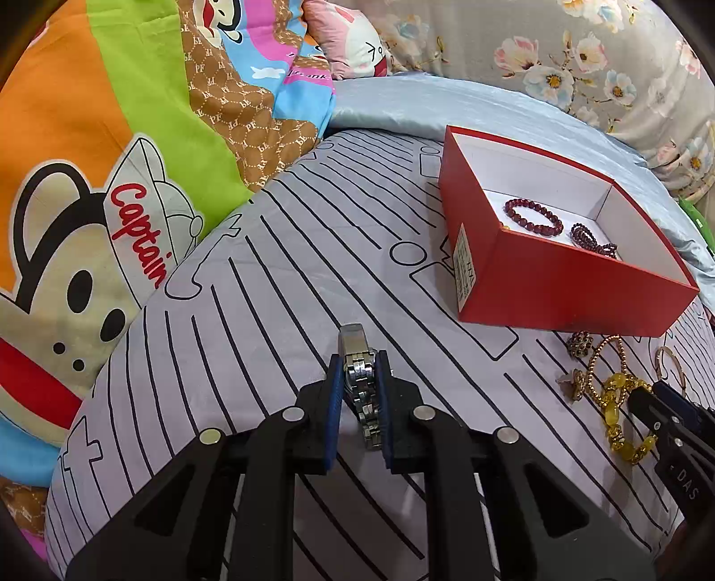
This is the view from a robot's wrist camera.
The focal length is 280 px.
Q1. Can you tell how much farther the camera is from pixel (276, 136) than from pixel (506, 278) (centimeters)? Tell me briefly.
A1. Around 22.8 cm, I think.

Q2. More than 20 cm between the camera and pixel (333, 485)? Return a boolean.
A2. False

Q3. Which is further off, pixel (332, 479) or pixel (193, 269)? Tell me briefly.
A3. Pixel (193, 269).

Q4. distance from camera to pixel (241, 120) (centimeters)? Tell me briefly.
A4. Roughly 29.4 cm.

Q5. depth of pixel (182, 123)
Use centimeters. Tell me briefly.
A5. Roughly 17.0 cm.

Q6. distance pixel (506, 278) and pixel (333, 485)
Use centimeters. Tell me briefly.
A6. Close to 12.4 cm.

